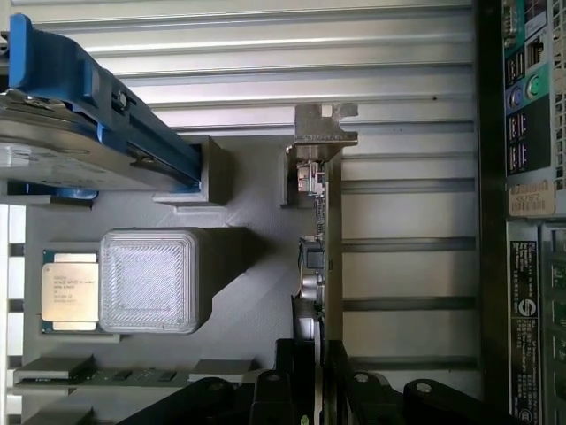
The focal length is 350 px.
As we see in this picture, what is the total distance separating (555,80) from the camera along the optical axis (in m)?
0.17

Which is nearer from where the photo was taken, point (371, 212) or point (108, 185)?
point (108, 185)

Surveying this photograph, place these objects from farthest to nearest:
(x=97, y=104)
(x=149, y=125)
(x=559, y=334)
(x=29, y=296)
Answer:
(x=29, y=296) → (x=559, y=334) → (x=149, y=125) → (x=97, y=104)

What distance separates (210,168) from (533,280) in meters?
0.20

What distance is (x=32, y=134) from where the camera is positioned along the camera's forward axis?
0.335ft

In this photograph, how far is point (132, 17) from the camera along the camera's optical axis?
24.5 cm

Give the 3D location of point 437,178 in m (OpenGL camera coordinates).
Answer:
(0.102, 0.025, -0.229)

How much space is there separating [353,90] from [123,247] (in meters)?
0.19

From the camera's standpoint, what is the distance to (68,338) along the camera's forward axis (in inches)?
8.56

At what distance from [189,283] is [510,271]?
0.667 ft

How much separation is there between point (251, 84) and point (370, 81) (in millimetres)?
81

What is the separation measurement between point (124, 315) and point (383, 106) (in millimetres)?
206

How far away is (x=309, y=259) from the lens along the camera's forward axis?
0.460 feet

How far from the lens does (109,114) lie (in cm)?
10.1

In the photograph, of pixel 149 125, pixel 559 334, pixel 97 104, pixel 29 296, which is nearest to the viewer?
pixel 97 104

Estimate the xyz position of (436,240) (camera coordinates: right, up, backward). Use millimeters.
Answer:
(101, -16, -228)

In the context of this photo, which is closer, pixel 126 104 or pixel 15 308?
pixel 126 104

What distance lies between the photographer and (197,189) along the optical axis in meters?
0.19

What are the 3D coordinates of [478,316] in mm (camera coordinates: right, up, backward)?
(126, -64, -220)

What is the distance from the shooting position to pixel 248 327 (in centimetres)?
22.6

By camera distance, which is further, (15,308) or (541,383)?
(15,308)

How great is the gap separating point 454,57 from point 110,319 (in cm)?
25.1

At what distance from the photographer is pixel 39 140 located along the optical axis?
10.9 cm
